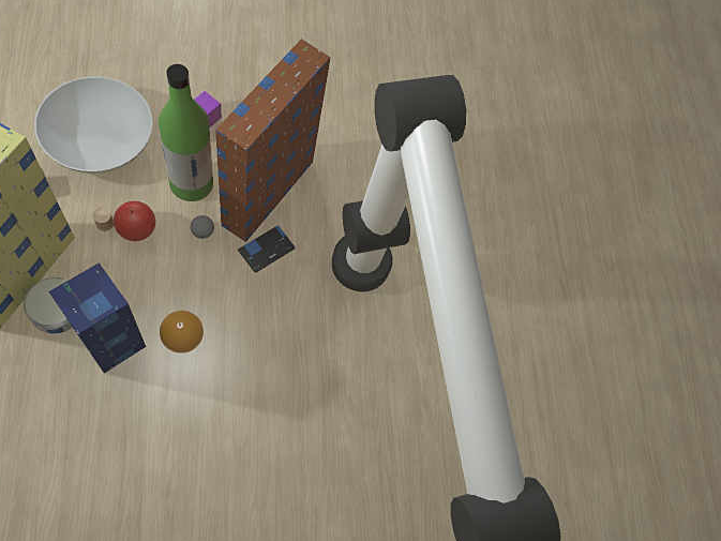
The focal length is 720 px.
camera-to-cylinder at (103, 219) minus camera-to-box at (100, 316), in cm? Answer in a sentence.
The camera's distance to the cylinder at (103, 219) is greater than its distance to the box at (100, 316) by 23 centimeters.
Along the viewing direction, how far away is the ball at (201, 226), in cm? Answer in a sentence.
The depth at the ball at (201, 226) is 120 centimeters.
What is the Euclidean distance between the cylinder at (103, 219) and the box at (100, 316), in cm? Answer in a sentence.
A straight line from the cylinder at (103, 219) to the box at (100, 316) would be 29 centimeters long.
